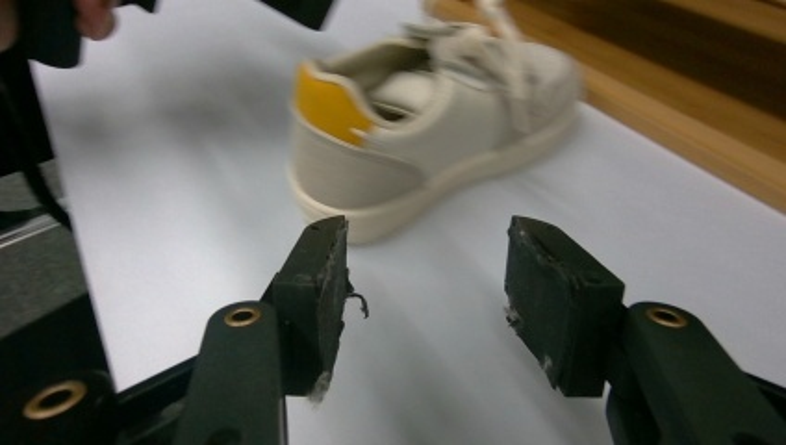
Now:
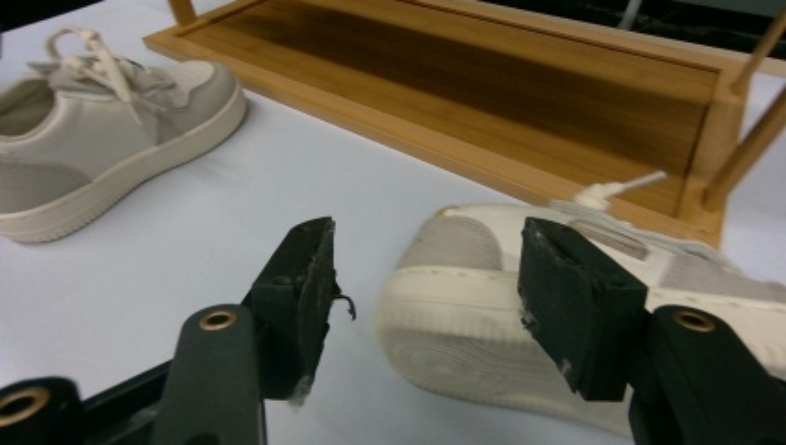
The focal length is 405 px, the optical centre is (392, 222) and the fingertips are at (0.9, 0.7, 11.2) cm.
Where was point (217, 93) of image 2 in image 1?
[566, 95]
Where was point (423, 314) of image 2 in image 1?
out of view
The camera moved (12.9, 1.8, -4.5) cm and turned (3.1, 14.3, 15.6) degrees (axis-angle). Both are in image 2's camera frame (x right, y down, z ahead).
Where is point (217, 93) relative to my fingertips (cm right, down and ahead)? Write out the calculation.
Match in image 1: (566, 95)
Lens distortion: small
Corrected for the turn = (566, 95) rotated by (-3.1, -14.3, -15.6) degrees = (421, 100)
Shift in x = 421 - 217 = 204 px
Pixels from centre = 421 - 392 = 29 px
Depth = (focal length · move right - pixels from centre · move ahead) / shift = (405 · 12.9 - 29 · (-4.5)) / 204 = (5224.5 - (-130.5)) / 204 = 5355 / 204 = 26.2 cm
Right of the camera = (x - centre x) · depth / focal length = (217 - 392) · 26.2 / 405 = -11.3 cm
Down from the camera = (y - centre y) · depth / focal length = (93 - 222) · 26.2 / 405 = -8.3 cm
From the fingertips = (right, down, depth) - fingertips = (-11.3, -8.3, 26.2) - (0.9, 0.7, 11.2) = (-12.2, -9.0, 15.0) cm
Between the fingers? no
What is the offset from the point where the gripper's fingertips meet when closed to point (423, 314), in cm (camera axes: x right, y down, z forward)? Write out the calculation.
Match in image 1: out of view, so can't triangulate
Depth ≈ 12.3 cm
Right of the camera = (x - centre x) · depth / focal length = (423 - 392) · 12.3 / 405 = 0.9 cm
Down from the camera = (y - centre y) · depth / focal length = (314 - 222) · 12.3 / 405 = 2.8 cm
From the fingertips = (right, down, depth) - fingertips = (0.9, 2.8, 12.3) - (0.9, 0.7, 11.2) = (0.0, 2.1, 1.1) cm
Between the fingers? no
